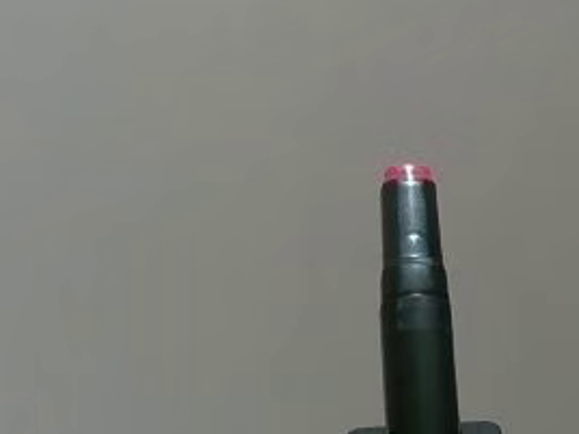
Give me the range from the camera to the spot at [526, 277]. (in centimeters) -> Estimated at 26.9 cm.
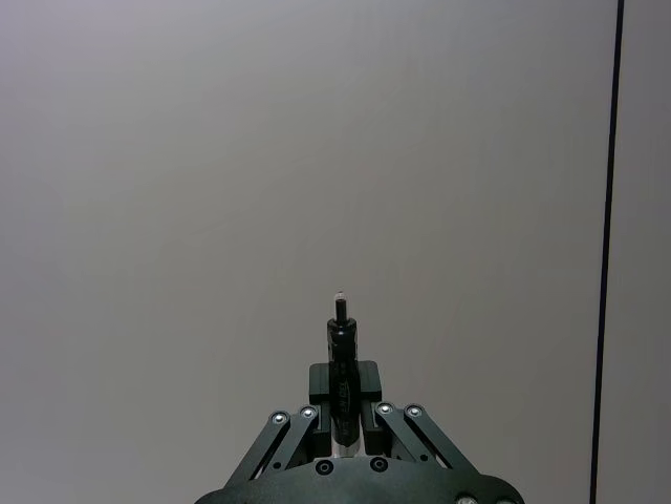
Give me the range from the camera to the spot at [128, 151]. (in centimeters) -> Estimated at 40.0 cm.
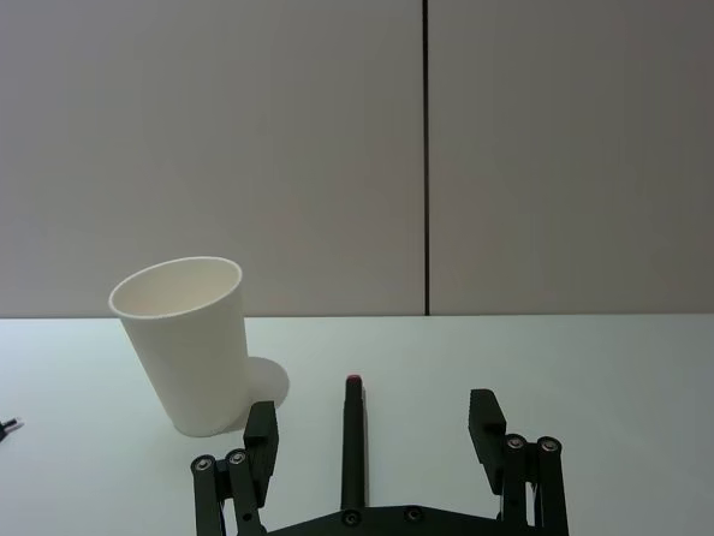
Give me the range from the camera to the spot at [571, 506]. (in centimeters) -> Estimated at 27.6 cm.
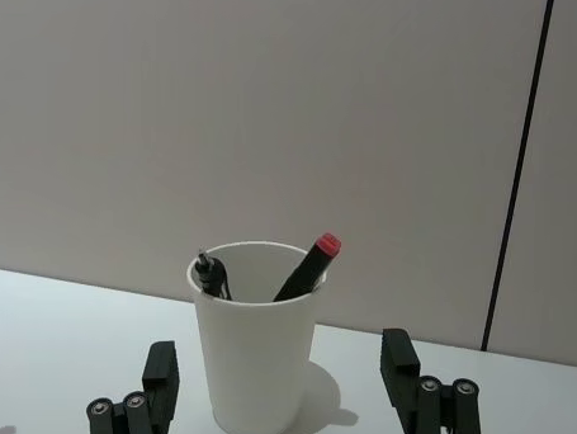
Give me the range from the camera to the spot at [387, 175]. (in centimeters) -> Estimated at 38.7 cm.
